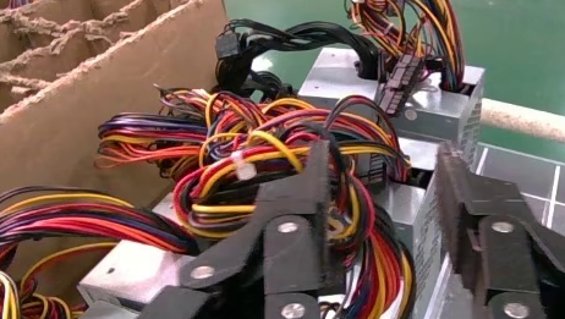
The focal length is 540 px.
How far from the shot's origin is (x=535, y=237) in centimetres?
10.9

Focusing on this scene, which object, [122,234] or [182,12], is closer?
[122,234]

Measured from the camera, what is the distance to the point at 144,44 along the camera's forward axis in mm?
462

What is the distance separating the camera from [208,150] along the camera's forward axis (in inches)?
12.48

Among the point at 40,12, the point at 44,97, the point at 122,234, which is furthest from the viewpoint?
the point at 40,12

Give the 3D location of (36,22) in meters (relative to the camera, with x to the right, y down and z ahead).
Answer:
(-0.234, -0.132, 0.541)

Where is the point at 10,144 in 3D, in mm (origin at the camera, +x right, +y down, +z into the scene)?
(-175, -10, 370)

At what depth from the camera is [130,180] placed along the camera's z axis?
45.4cm

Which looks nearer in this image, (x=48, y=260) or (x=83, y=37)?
(x=48, y=260)

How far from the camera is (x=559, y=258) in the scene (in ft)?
0.336

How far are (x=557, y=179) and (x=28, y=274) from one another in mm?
449

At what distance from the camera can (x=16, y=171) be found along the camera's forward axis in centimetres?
37.4

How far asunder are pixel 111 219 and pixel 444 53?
27.9 centimetres

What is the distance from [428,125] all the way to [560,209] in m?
0.196

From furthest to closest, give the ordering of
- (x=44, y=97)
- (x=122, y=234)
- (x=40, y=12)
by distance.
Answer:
(x=40, y=12), (x=44, y=97), (x=122, y=234)

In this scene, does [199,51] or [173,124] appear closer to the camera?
[173,124]

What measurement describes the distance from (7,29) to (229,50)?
0.775 feet

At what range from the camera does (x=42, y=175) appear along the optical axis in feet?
1.279

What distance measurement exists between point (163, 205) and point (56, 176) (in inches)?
4.66

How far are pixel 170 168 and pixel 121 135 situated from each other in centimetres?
4.1

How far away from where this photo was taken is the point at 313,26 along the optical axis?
1.473ft

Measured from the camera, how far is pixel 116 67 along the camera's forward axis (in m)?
0.438

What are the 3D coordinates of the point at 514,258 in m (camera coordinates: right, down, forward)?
(0.046, 0.020, 0.102)
